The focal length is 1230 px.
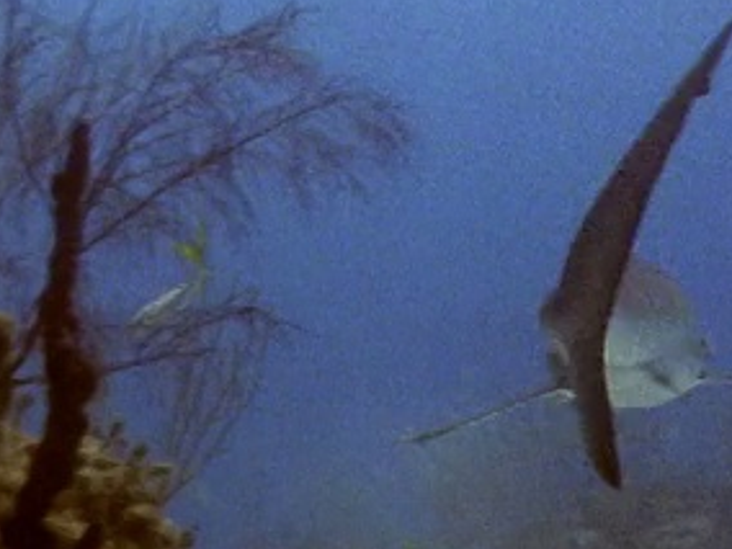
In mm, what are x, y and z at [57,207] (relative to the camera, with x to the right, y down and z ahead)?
(-635, -138, 2586)

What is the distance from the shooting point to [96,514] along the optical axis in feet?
10.6

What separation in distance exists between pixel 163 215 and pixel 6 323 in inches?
61.1

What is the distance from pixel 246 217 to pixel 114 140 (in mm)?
1628

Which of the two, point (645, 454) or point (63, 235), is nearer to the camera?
point (63, 235)

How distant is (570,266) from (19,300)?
298cm

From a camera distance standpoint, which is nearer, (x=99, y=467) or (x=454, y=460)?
(x=99, y=467)

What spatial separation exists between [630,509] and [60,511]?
9.21 metres

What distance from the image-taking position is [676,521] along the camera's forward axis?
1083 cm

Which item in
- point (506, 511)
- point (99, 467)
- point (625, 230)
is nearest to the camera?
point (625, 230)

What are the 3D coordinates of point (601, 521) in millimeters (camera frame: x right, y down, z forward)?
(2204, 2312, 11311)

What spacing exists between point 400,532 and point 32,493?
1327cm

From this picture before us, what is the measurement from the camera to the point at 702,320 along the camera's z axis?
11.1ft

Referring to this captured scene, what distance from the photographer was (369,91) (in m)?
6.92

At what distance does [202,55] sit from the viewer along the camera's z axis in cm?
532

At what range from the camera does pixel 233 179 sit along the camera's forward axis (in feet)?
16.9

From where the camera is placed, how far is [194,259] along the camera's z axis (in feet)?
16.9

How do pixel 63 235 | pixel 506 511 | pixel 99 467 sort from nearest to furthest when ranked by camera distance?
pixel 63 235, pixel 99 467, pixel 506 511

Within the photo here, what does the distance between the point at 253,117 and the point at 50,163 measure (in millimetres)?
1244

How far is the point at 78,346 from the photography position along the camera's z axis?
2710 mm

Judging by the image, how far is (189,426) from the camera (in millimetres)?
4687

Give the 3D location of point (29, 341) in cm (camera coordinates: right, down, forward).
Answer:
(-86, 17, 320)

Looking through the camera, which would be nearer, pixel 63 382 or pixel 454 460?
pixel 63 382
